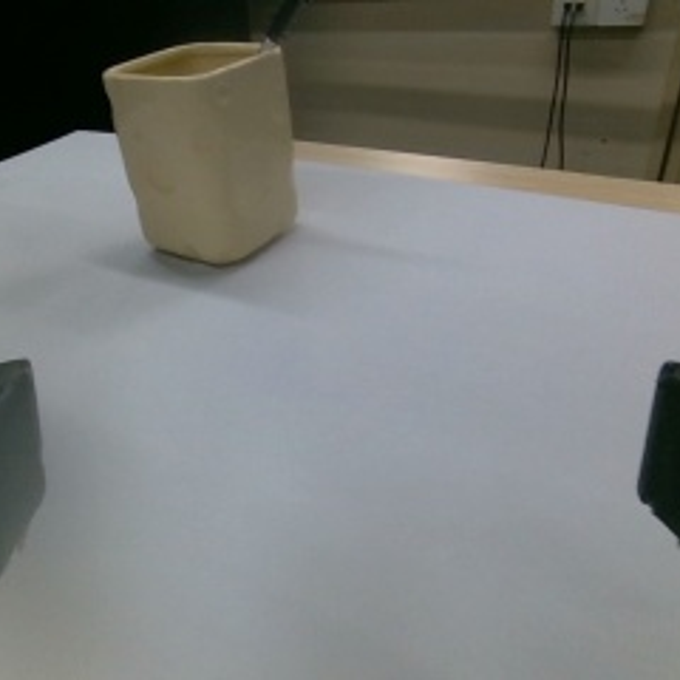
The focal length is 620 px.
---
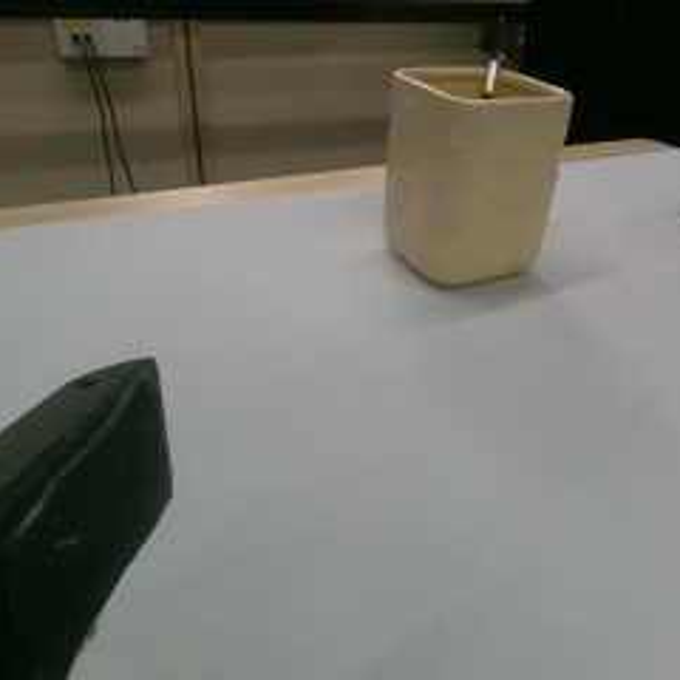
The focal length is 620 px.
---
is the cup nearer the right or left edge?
right

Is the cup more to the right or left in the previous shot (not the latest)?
left

